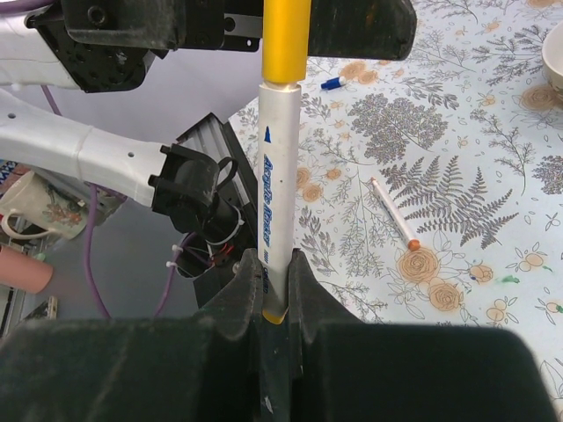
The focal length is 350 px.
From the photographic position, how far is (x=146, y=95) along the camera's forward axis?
0.647 metres

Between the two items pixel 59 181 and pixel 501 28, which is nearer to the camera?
pixel 501 28

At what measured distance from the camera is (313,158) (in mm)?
507

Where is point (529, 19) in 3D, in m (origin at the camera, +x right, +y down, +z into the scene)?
(0.322, -0.254, 0.446)

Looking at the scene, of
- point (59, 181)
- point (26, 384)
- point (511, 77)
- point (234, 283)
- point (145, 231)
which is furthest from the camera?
point (59, 181)

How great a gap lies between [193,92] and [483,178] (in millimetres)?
535

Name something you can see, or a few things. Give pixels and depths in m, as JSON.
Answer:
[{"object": "white pen", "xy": [280, 176], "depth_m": 0.109}, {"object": "yellow pen cap", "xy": [286, 40], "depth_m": 0.088}]

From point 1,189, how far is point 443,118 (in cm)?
94.0

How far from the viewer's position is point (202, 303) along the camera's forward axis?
466 mm

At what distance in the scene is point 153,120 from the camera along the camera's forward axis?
68.6 cm

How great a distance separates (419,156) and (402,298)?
0.178 m

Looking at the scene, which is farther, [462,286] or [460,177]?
[460,177]

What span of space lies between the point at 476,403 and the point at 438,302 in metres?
0.328

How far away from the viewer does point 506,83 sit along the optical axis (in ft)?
1.354

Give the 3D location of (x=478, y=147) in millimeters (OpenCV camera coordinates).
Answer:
(222, -76, 387)

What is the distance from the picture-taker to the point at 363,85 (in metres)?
0.538

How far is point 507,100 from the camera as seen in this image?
0.399 meters

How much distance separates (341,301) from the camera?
0.372 metres
